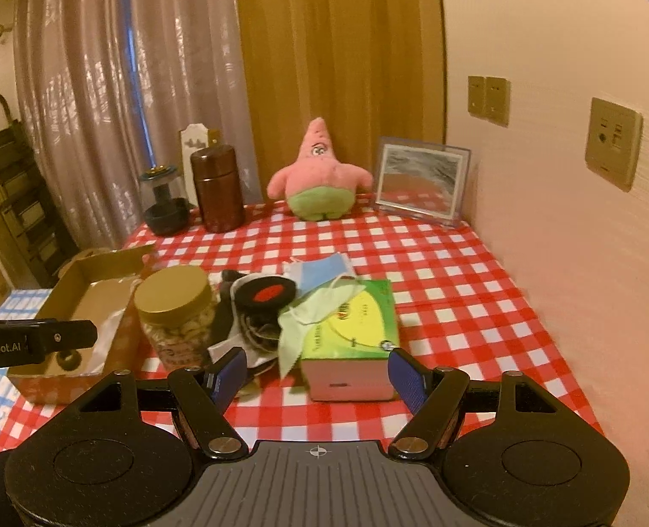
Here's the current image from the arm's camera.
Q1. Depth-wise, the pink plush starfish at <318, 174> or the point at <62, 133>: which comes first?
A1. pink plush starfish at <318, 174>

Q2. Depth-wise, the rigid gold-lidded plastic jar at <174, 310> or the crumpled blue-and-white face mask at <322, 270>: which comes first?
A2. rigid gold-lidded plastic jar

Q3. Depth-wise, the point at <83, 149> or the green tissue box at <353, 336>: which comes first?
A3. green tissue box at <353, 336>

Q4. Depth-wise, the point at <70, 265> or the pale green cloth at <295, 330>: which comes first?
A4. pale green cloth at <295, 330>

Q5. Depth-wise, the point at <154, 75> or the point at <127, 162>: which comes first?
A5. point at <154, 75>

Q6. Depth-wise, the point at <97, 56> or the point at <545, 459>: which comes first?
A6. point at <545, 459>

